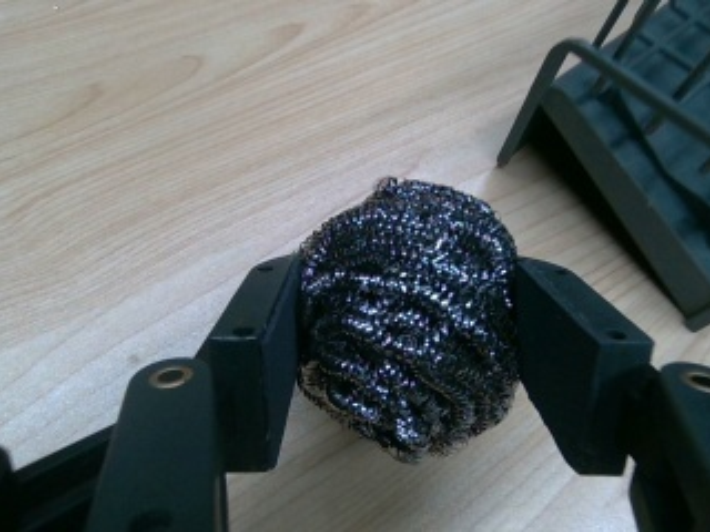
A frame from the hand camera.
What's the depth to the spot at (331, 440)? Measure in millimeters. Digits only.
139
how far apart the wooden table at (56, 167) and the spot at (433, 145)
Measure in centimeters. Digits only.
14.2
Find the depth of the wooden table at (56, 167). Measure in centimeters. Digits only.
17.3
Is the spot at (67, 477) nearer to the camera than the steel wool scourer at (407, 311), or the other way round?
spot at (67, 477)
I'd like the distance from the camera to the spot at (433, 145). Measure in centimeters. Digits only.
19.5
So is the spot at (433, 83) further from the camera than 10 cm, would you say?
yep
